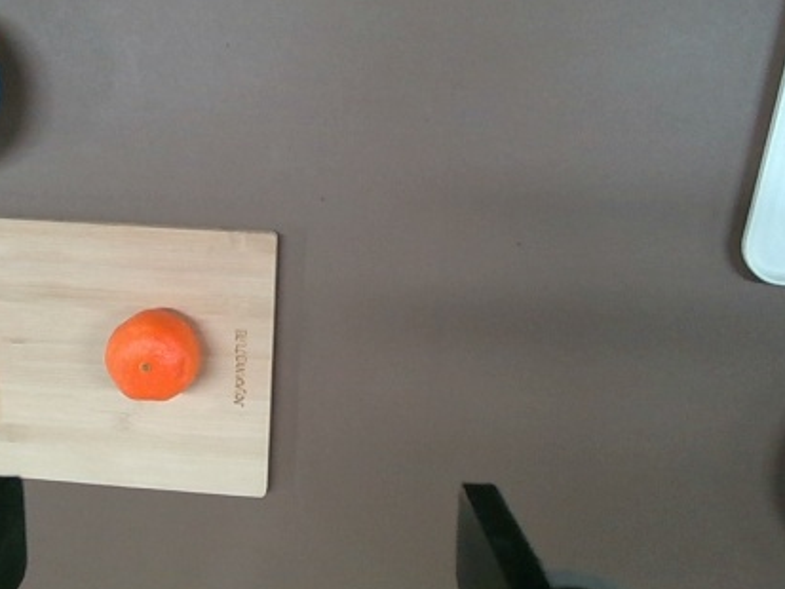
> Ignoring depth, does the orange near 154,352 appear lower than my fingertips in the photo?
no
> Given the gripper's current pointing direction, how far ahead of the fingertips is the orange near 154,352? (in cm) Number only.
40.4
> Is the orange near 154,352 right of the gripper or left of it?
left
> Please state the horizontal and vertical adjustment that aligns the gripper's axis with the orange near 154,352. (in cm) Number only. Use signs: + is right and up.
[-9.5, -5.6]
